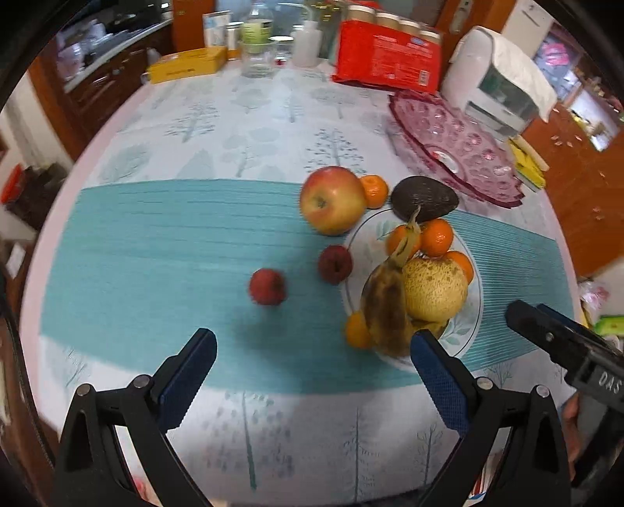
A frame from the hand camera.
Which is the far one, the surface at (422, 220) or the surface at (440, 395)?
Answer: The surface at (422, 220).
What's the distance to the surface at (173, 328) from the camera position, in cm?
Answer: 19.7 centimetres.
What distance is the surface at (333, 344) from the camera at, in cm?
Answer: 21.5 centimetres.
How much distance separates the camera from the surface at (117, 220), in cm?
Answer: 22.6 centimetres.
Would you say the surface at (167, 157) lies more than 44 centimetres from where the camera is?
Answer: Nope.
